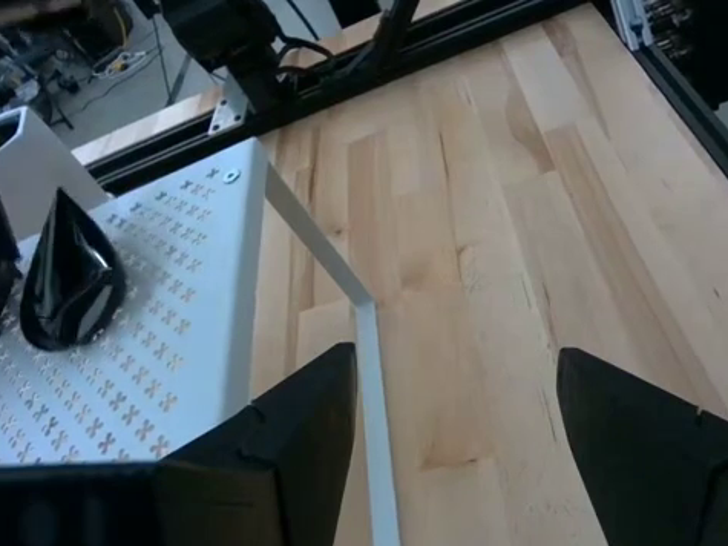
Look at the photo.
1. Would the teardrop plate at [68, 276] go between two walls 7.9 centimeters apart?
Yep
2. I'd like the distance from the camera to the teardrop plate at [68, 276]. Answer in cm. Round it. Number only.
21
